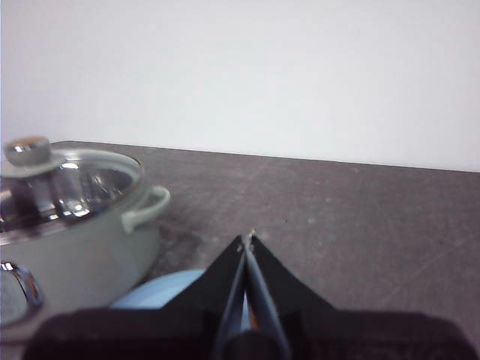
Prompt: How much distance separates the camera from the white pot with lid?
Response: 32.6 cm

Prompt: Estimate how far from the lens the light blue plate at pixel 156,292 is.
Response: 39.6 cm

